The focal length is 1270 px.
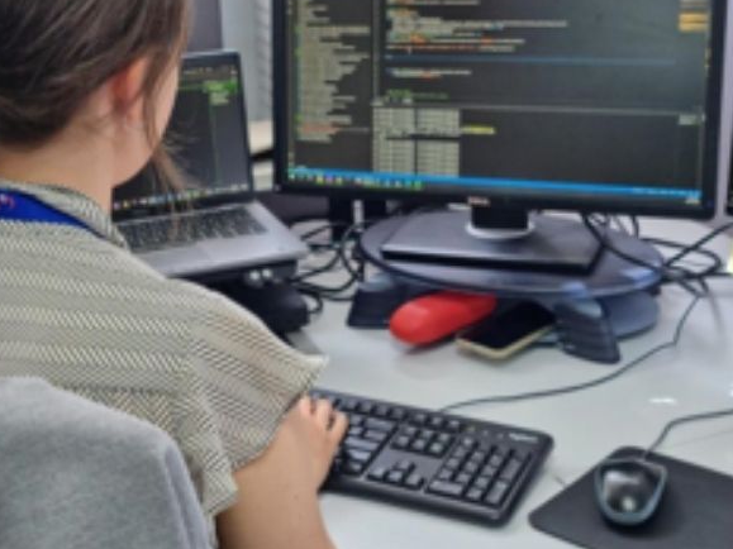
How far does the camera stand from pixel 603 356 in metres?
1.40

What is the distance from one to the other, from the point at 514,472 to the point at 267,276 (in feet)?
1.54

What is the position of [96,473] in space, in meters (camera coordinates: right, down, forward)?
(-0.13, 0.10, 0.61)

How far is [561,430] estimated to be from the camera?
125cm

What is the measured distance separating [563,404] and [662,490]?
22cm

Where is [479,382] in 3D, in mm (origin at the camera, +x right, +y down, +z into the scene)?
(120, 115, 1358)

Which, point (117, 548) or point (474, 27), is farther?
point (474, 27)

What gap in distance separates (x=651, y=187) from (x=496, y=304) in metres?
0.22

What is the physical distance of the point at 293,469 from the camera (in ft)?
3.03

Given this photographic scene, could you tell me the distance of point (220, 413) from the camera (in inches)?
34.7

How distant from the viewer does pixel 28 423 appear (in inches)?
24.1

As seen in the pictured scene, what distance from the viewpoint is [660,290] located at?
1590mm

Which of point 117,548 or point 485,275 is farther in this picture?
point 485,275

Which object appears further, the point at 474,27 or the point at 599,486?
the point at 474,27

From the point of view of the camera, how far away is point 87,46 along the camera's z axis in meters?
0.92

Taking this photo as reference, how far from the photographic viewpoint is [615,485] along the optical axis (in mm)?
1088

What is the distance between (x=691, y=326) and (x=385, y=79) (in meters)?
0.46

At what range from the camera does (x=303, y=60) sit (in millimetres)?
1549

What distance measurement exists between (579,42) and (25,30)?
2.40 feet

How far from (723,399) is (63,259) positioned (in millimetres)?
726

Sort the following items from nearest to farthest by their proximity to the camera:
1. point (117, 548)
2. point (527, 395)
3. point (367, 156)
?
point (117, 548) → point (527, 395) → point (367, 156)

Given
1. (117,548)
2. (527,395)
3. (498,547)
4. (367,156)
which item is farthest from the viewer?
(367,156)

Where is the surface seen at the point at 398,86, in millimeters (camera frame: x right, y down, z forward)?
(38, -225, 1525)
